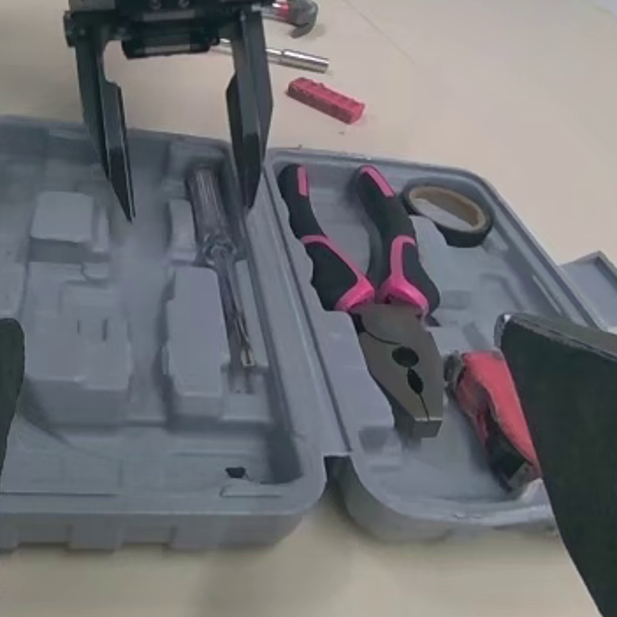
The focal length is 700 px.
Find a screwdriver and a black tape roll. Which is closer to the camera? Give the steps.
Screwdriver: pixel (211, 225), depth ≈ 28.6 cm
Black tape roll: pixel (426, 199), depth ≈ 34.8 cm
Depths: 28.6 < 34.8
Closer to the camera: screwdriver
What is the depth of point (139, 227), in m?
0.283
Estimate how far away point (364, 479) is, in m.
0.196
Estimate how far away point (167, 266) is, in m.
0.266
